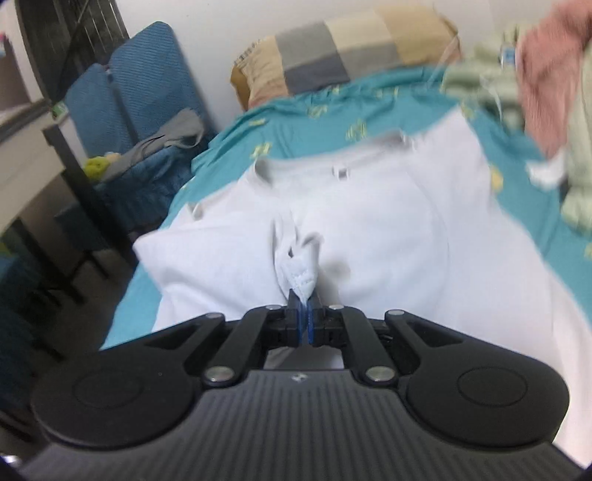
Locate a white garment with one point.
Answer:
[388,222]

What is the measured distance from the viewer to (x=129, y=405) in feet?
0.135

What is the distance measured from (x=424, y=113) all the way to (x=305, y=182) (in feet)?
1.008

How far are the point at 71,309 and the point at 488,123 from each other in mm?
1825

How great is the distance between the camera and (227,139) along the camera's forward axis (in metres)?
0.626

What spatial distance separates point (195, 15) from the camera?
84.9 cm

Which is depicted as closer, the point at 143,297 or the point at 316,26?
the point at 143,297

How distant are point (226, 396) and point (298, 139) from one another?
1.671 ft

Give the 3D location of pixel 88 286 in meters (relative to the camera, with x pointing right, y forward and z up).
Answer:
(-1.176, 1.160, -0.313)

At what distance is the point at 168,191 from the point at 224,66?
1.944 ft

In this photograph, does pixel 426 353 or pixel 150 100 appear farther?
pixel 150 100

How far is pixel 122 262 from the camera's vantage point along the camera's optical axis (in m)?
1.220

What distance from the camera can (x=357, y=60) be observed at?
0.691 metres

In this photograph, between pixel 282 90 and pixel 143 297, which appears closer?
pixel 143 297

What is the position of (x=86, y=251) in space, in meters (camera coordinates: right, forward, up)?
(-1.097, 1.088, -0.110)

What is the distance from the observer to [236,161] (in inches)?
20.80

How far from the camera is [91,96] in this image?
3.125 feet

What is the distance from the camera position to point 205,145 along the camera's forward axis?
94.0 centimetres
